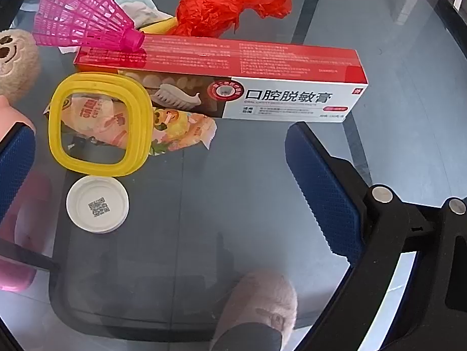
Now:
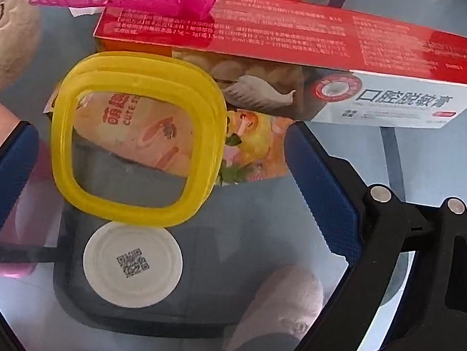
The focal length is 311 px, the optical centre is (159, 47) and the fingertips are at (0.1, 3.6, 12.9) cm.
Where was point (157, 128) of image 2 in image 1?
[113, 119]
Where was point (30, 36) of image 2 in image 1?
[34, 66]
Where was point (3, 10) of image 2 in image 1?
[16, 49]
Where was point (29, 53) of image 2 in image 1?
[33, 77]
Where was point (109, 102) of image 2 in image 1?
[84, 105]
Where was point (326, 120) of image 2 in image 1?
[233, 116]
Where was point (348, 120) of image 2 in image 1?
[249, 116]
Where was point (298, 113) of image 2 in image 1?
[212, 110]
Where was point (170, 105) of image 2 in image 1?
[121, 106]
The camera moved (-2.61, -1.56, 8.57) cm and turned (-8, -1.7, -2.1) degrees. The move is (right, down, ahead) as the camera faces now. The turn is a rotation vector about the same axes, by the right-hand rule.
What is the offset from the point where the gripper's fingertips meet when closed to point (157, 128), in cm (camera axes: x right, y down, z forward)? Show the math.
In image 1: (113, 119)
Lens distortion: small
Without the rotation = (113, 119) rotated by (8, 1.7, 2.1) degrees = (122, 73)
Shift in y = 73 − 128 = -55 px
Pixels from centre = 73 − 47 = 26 px
Depth = (focal length × move down − pixels from centre × move ahead) ÷ shift = (311 × (-1.56) − 26 × 8.57) ÷ (-55) = (-485.16 − 222.82) ÷ (-55) = -707.98 ÷ (-55) = 12.9 cm
Right of the camera = (x − centre x) × depth ÷ focal length = (157 − 159) × 12.9 ÷ 311 = -0.1 cm
Down from the camera = (y − centre y) × depth ÷ focal length = (128 − 47) × 12.9 ÷ 311 = 3.4 cm
From the fingertips = (right, down, depth) − fingertips = (-0.1, 3.4, 12.9) − (0.1, 3.6, 12.9) = (-0.2, -0.2, 0.0) cm
If I closed now, would that point be between the fingertips? yes
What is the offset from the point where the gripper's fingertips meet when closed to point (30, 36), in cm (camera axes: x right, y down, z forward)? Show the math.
In image 1: (34, 66)
Lens distortion: too large to triangulate
Depth by eye ≈ 15.2 cm
Right of the camera ≈ -6.8 cm
Down from the camera ≈ -0.6 cm
From the fingertips = (right, down, depth) − fingertips = (-6.8, -0.6, 15.2) − (0.1, 3.6, 12.9) = (-6.9, -4.2, 2.3) cm
If I closed now, would that point be between the fingertips? no
